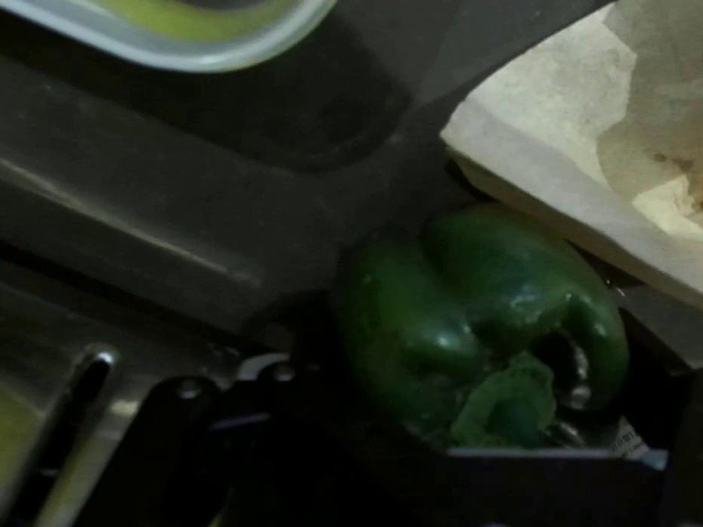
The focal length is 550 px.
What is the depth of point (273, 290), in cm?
20.5
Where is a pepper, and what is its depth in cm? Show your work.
Position in the image: (478, 318)
Edges: (352, 371), (609, 296)
Apparent size = √((609 - 352)² + (371 - 296)²) = 268 px
Actual size ≈ 6.3 cm
Depth = focal length × actual size / apparent size = 550 × 6.3 / 268 = 12.9 cm
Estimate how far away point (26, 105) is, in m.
0.17
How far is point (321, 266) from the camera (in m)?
0.20
